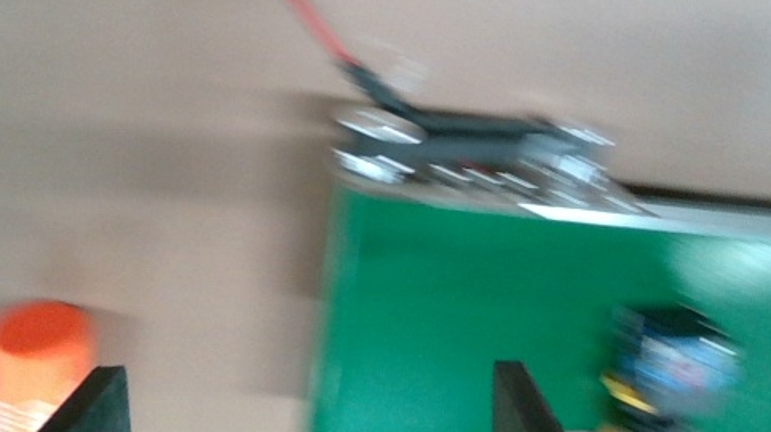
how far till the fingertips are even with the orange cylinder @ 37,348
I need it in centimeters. about 13.0 centimeters
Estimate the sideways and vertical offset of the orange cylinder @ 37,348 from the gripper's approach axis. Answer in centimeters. left by 14.3 centimeters and down by 4.9 centimeters
